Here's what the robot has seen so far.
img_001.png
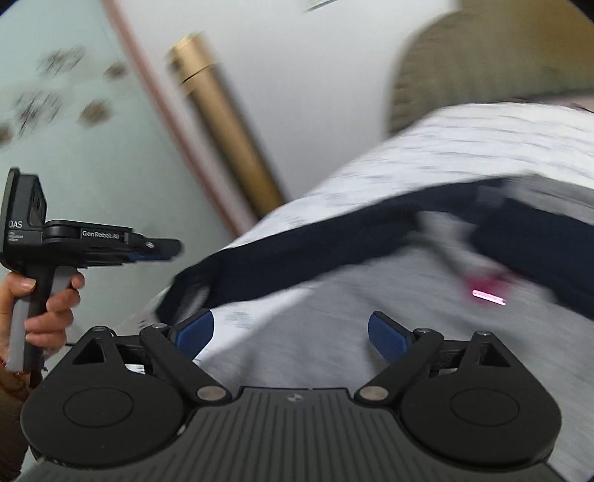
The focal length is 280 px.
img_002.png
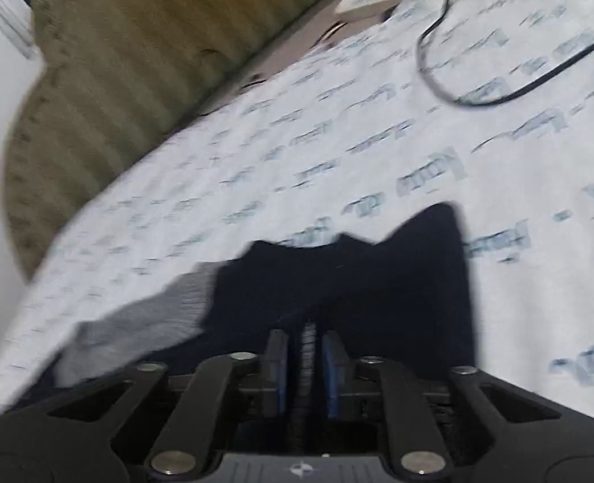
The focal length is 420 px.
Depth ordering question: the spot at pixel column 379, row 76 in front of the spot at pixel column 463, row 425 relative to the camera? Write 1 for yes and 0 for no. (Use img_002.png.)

0

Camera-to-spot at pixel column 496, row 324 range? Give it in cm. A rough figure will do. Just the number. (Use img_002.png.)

14

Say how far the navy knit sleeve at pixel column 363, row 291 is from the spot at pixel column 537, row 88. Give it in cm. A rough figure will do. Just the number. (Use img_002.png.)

17

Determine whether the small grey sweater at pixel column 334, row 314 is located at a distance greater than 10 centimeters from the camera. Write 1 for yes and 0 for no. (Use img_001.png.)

1

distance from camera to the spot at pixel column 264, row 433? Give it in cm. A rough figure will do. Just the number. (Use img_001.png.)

4

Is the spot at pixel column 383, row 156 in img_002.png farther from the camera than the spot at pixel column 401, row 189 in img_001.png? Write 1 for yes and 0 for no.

0

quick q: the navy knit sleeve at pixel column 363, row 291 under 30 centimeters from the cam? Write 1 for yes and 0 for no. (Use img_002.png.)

1

